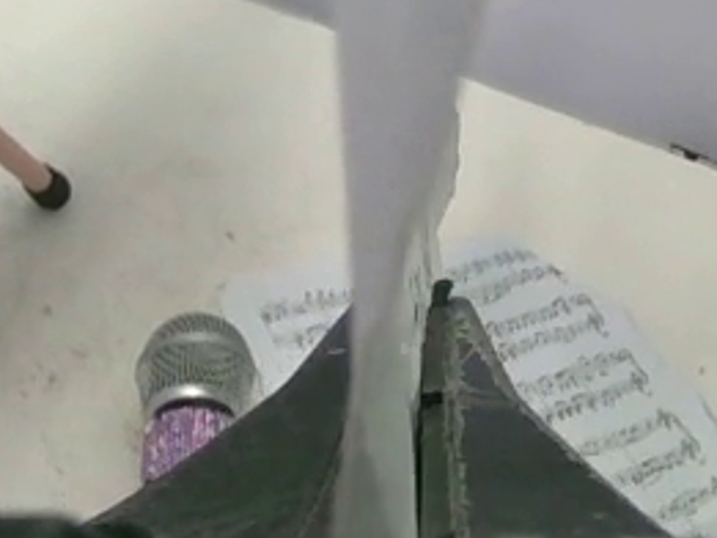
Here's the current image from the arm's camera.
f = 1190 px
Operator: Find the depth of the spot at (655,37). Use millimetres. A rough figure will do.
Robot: 804 mm.
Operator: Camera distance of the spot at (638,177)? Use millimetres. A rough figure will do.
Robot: About 760 mm.
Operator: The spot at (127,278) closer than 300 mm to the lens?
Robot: No
